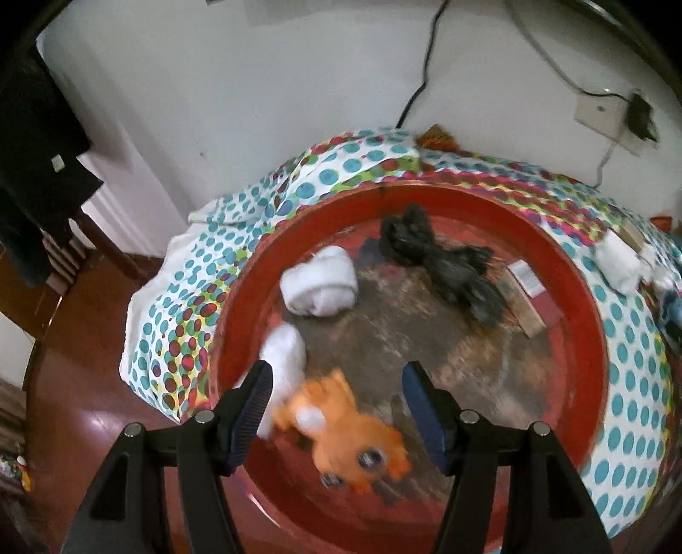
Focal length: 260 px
Quick one: depth of the spot at pixel x=400, y=388? (in cm) Just the number. -> 18.2
Now find how far the spot at pixel x=400, y=388 is from the spot at pixel x=155, y=166. (in cm) Just the number. -> 81.3
With the spot at pixel x=510, y=251 as zero, what's the depth of the spot at pixel x=113, y=325? (in cm) Just the number. -> 82.0
In terms of depth, which comes first from the camera: the spot at pixel x=234, y=434 or the spot at pixel x=226, y=281? -> spot at pixel x=234, y=434
Give me the range from the camera to the spot at pixel x=155, y=166. (in cm) Just the number. -> 55.7
How far off is the spot at pixel x=303, y=313 from the spot at pixel x=510, y=251? (in cm) Just the number. -> 21.7
